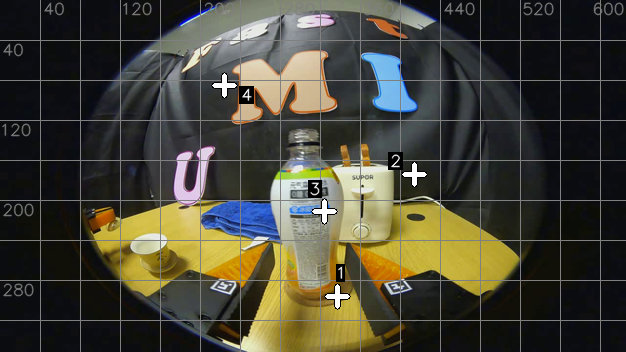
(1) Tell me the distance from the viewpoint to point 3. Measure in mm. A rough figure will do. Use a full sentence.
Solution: The camera is separated from point 3 by 108 millimeters.
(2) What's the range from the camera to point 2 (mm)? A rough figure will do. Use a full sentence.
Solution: Measured from the camera, point 2 is 459 millimeters away.
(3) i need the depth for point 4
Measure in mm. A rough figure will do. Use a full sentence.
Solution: The camera sees point 4 at a depth of 468 millimeters.
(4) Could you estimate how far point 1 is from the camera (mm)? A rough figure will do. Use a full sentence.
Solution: The estimated depth of point 1 from the camera is 146 millimeters.
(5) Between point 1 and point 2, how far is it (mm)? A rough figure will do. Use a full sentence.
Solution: Point 2 and point 1 are 483 millimeters apart.
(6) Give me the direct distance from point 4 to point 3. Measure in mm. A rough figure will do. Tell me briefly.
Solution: Straight-line distance, point 4 to point 3: 716 millimeters.
